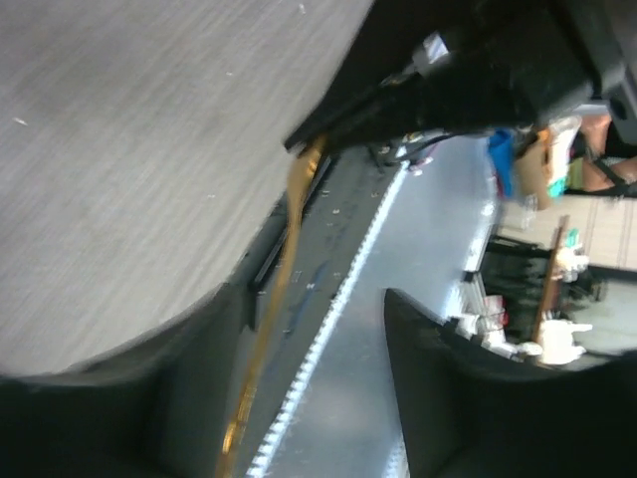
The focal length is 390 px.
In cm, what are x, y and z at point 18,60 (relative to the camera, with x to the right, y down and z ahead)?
(-14.9, -9.0, 19.2)

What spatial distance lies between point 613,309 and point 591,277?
313 millimetres

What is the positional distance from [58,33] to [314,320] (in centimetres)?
32.3

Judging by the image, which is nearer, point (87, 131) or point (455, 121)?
point (455, 121)

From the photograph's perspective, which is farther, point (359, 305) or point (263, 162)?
point (359, 305)

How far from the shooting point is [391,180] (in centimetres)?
52.7

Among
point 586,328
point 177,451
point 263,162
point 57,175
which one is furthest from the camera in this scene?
point 586,328

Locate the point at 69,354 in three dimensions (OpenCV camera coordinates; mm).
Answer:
(-148, 67, 228)

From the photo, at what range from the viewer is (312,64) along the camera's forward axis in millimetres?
371

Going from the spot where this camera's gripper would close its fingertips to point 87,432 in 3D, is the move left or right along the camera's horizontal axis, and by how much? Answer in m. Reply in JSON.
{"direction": "left", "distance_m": 0.019}

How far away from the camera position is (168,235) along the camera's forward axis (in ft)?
0.89

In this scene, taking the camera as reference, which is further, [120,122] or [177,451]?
[120,122]

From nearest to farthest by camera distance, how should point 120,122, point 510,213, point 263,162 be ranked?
1. point 120,122
2. point 263,162
3. point 510,213

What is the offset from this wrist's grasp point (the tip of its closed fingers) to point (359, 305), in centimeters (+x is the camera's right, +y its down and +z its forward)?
(5.5, 6.3, 34.9)

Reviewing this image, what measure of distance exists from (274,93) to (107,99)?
0.14m

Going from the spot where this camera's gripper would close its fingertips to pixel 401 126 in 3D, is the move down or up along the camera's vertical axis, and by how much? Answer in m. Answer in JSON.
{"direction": "up", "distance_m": 0.056}

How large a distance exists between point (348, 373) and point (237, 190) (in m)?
0.30

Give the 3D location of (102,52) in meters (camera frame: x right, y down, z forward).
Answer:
(-0.125, -0.108, 0.222)

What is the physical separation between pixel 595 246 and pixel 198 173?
4.05m

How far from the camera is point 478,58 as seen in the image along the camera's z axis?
3.45 inches

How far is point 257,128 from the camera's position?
1.067 ft

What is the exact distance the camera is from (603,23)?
0.244ft

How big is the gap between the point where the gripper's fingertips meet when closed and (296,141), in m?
0.06

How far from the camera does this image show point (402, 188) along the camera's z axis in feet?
1.84

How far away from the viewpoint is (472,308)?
0.86 m

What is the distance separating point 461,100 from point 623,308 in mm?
3879

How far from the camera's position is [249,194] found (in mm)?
329
